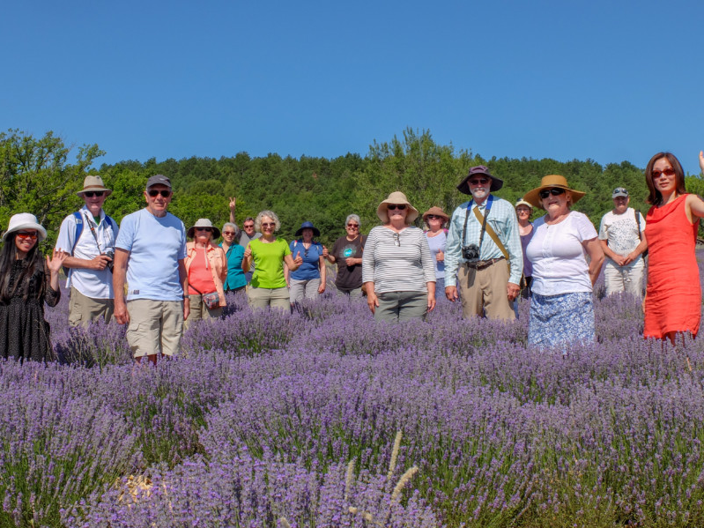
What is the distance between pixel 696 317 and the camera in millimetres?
3527

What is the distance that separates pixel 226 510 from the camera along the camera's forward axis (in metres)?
1.72

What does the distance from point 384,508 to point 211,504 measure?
0.49m

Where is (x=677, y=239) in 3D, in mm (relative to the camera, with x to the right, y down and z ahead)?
(1886, -143, 3502)

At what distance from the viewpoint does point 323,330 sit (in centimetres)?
504

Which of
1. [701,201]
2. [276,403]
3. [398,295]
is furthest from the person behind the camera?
[398,295]

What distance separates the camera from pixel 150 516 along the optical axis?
174 centimetres

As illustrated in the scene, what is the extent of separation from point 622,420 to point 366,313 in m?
4.08

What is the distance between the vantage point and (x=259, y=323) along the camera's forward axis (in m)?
5.58

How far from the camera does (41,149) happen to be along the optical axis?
2875cm

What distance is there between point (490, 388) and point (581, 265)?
1146 millimetres

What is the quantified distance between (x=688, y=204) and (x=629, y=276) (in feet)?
12.5

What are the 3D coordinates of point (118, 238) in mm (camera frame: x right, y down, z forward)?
(-1540, -169, 3992)

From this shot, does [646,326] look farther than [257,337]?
No

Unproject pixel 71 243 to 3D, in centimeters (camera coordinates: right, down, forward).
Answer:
(-208, -15, 450)

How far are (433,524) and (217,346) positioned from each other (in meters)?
3.80

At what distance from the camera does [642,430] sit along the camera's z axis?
7.60ft

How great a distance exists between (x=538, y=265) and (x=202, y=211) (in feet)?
197

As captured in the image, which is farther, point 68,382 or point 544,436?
point 68,382

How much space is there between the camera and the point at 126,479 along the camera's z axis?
7.22 ft

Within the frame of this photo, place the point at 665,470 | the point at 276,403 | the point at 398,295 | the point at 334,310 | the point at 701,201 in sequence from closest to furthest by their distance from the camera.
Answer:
the point at 665,470 < the point at 276,403 < the point at 701,201 < the point at 398,295 < the point at 334,310

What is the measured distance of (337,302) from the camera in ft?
24.1

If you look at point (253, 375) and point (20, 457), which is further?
point (253, 375)
